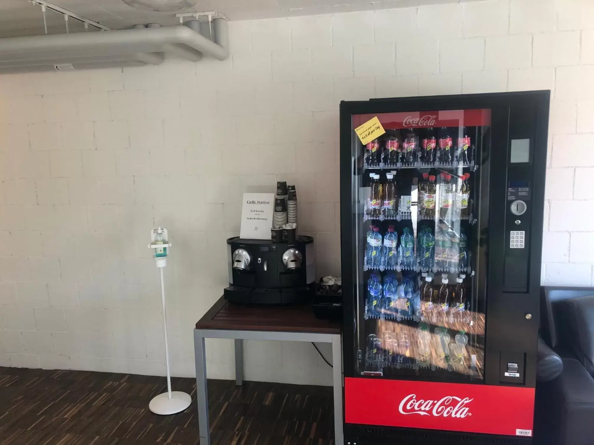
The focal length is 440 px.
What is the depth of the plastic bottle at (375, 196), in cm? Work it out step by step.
Opposite edges: (377, 173), (374, 218)
Actual size ≈ 24.0 cm
Size in pixels = sqrt((377 - 374)^2 + (218 - 173)^2) = 45 px
Distance from the camera = focal length * actual size / size in pixels = 440 * 24.0 / 45 = 234.7 cm
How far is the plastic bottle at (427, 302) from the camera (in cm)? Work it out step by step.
Opposite edges: (426, 276), (427, 322)
Actual size ≈ 25.4 cm
Size in pixels = sqrt((427 - 426)^2 + (322 - 276)^2) = 46 px
Distance from the camera = focal length * actual size / size in pixels = 440 * 25.4 / 46 = 243.0 cm
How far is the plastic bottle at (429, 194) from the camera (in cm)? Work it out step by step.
Opposite edges: (431, 175), (428, 219)
Actual size ≈ 23.3 cm
Size in pixels = sqrt((431 - 428)^2 + (219 - 175)^2) = 44 px
Distance from the camera = focal length * actual size / size in pixels = 440 * 23.3 / 44 = 233.0 cm
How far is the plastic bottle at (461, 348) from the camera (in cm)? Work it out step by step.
Opposite edges: (459, 332), (459, 370)
Actual size ≈ 20.2 cm
Size in pixels = 370 - 332 = 38 px
Distance from the camera = focal length * actual size / size in pixels = 440 * 20.2 / 38 = 233.9 cm
